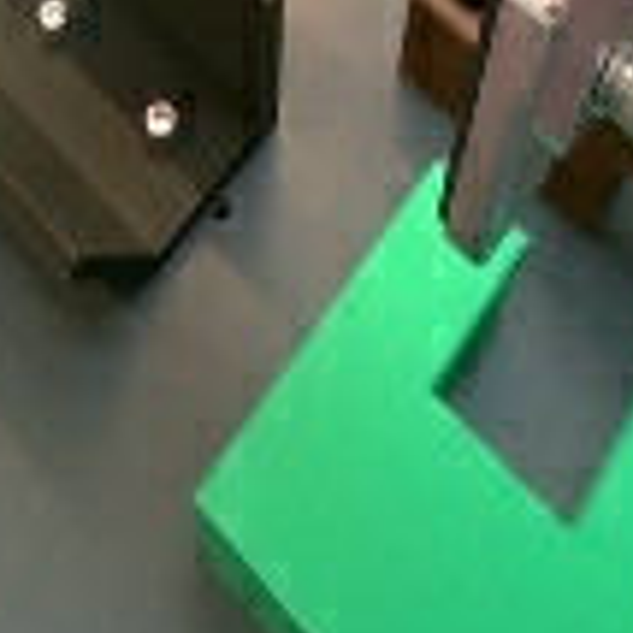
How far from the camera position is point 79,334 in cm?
26.9

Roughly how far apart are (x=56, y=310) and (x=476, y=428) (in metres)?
0.124

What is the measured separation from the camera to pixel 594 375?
0.905 feet

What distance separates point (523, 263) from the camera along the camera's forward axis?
0.288 meters

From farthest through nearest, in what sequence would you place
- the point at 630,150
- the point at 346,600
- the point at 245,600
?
1. the point at 630,150
2. the point at 245,600
3. the point at 346,600

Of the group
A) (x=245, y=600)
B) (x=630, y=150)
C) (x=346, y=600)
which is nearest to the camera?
(x=346, y=600)

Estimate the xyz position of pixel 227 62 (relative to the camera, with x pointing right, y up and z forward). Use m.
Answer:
(-0.028, 0.060, 0.287)

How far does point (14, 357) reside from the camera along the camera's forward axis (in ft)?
0.866

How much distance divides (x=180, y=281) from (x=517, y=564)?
0.374 feet

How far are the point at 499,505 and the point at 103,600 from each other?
10.2cm

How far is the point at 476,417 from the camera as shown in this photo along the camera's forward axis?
0.268 m

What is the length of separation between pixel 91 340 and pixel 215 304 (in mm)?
37

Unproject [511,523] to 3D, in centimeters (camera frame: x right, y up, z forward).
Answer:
(4.5, -3.6, 22.7)

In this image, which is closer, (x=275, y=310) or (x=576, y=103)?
(x=576, y=103)

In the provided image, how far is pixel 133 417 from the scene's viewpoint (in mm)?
260

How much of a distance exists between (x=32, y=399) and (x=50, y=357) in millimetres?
11

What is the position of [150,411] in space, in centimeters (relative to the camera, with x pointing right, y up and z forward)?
(-4.7, -2.0, 26.2)

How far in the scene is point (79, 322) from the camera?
0.885ft

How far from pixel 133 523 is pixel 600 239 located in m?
0.155

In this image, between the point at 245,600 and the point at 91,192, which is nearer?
the point at 245,600

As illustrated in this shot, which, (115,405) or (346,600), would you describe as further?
(115,405)

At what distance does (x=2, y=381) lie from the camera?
261 mm

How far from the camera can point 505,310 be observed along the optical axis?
281 mm
